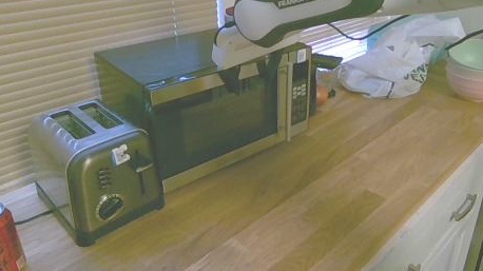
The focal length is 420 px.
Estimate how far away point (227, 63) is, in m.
0.794
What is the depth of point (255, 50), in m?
0.819
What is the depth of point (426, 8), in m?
0.491
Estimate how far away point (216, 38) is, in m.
0.754
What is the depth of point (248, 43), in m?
0.797
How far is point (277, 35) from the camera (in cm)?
60.3
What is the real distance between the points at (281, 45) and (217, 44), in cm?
15.1
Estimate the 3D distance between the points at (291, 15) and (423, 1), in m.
0.170
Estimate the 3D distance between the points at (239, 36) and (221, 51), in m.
0.042
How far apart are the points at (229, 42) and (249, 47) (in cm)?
5.6
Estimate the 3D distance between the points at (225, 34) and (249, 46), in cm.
6.3
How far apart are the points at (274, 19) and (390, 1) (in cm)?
16.6
